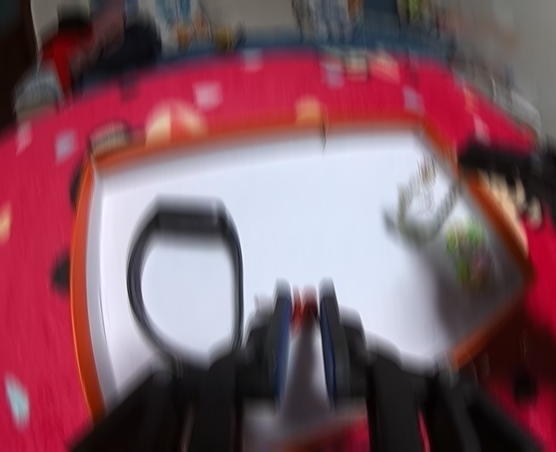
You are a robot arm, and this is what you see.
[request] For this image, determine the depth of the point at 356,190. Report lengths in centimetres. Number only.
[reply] 19.6
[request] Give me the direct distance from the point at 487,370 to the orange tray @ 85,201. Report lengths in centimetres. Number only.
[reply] 29.0
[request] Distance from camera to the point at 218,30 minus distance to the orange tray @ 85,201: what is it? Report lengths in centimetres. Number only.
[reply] 104.8
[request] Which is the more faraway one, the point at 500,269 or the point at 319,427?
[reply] point at 500,269
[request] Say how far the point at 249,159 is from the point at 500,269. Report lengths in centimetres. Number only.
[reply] 22.8
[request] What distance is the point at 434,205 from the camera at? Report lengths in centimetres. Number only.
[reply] 19.8
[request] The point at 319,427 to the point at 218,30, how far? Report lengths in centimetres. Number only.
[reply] 164.1
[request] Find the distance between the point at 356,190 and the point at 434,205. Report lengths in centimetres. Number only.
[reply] 7.2
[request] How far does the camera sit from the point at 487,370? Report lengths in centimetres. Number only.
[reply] 12.4
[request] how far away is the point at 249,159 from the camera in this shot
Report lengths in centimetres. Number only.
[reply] 20.0
